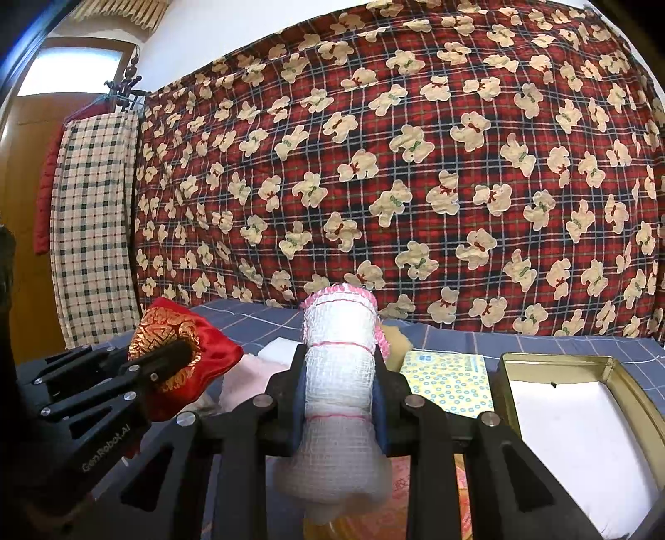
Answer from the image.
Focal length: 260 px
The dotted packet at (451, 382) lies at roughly 20 cm from the camera.
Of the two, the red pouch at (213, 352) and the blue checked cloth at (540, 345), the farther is the blue checked cloth.
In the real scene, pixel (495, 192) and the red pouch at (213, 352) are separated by 45 cm, point to point.
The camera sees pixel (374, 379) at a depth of 10 cm.
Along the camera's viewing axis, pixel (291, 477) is 7 cm out.
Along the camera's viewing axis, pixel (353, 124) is 40 cm out.
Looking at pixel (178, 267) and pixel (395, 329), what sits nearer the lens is pixel (395, 329).
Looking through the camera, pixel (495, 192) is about 35 cm away.
